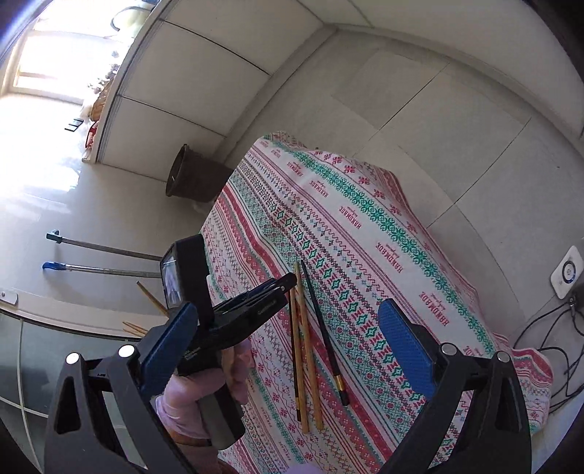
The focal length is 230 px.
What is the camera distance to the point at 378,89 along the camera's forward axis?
554 mm

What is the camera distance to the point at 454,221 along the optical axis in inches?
14.70

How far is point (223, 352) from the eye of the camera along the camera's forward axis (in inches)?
7.51

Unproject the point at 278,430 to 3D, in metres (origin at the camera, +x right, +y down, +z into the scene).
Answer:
(-0.015, 0.306, 0.266)

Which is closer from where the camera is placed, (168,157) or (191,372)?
(191,372)

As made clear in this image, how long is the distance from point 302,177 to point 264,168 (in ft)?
0.357

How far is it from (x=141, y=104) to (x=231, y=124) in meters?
0.498

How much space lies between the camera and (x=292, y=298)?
30.2cm

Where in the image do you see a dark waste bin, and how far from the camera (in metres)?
(193, 178), 0.922 metres

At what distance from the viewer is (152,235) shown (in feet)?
2.931

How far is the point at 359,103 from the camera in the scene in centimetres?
60.2

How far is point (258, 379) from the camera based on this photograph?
32.4 centimetres

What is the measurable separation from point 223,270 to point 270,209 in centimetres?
17.1

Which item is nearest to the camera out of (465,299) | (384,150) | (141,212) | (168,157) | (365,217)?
(465,299)

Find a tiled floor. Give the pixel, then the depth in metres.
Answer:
[456, 120], 0.373 metres

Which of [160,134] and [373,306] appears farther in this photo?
[160,134]

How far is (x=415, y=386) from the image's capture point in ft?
0.211

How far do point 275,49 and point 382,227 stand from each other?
105.2 centimetres

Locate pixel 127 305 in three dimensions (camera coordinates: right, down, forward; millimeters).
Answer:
(-568, 228, 623)
